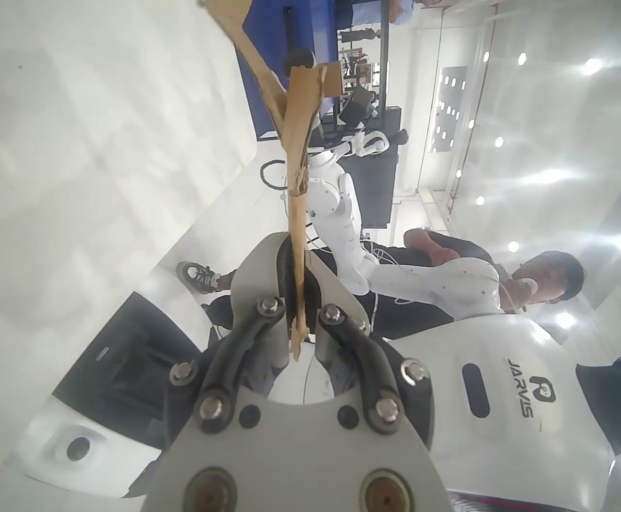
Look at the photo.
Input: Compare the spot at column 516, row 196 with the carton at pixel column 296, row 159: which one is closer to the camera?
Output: the carton at pixel column 296, row 159
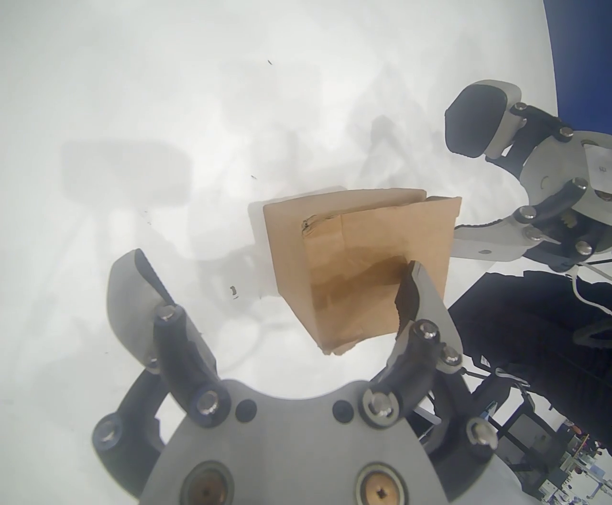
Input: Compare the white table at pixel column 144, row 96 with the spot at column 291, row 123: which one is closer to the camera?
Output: the white table at pixel column 144, row 96
